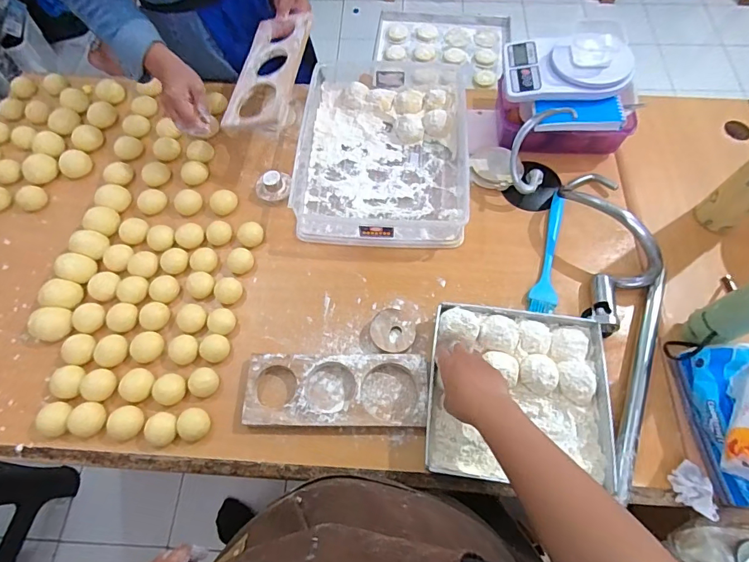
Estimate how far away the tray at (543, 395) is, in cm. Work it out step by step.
Opposite edges: (427, 399), (610, 399)
True size parallel to the image plane ≈ 24.3 cm
Size in the image = 610 − 427 = 183 px
Focal length ≈ 430 px
Depth = focal length × true size ÷ size in the image = 430 × 24.3 ÷ 183 = 57.1 cm
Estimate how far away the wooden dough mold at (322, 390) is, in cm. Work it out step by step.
Opposite edges: (243, 390), (427, 390)
True size parallel to the image plane ≈ 25.4 cm
Size in the image = 427 − 243 = 184 px
Depth = focal length × true size ÷ size in the image = 430 × 25.4 ÷ 184 = 59.4 cm
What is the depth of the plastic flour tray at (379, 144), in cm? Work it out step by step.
Opposite edges: (379, 62), (379, 247)
True size parallel to the image plane ≈ 33.1 cm
Size in the image = 247 − 62 = 185 px
Depth = focal length × true size ÷ size in the image = 430 × 33.1 ÷ 185 = 76.9 cm
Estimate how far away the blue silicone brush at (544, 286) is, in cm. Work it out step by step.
Opposite edges: (554, 193), (546, 313)
True size parallel to the image plane ≈ 19.3 cm
Size in the image = √((554 − 546)² + (313 − 193)²) = 120 px
Depth = focal length × true size ÷ size in the image = 430 × 19.3 ÷ 120 = 69.2 cm
